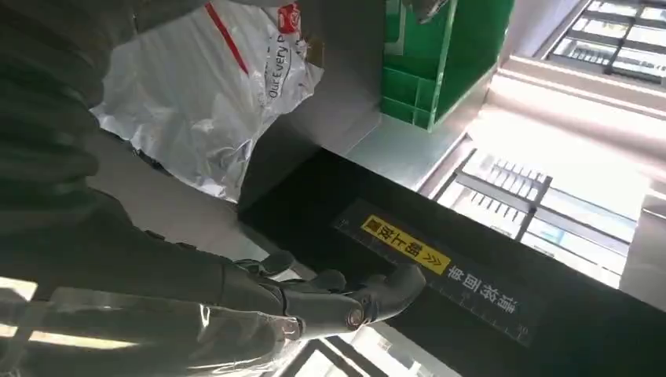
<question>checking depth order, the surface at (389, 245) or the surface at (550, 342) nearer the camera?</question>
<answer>surface at (550, 342)</answer>
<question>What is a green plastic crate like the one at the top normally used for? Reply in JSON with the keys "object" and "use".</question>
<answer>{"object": "green plastic crate", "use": "holding and carrying items"}</answer>
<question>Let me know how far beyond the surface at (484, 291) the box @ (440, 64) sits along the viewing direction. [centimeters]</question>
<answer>14.1</answer>
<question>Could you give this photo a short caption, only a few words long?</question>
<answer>Robot hand beside a labelled black panel</answer>
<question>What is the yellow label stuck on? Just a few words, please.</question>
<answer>A black panel</answer>
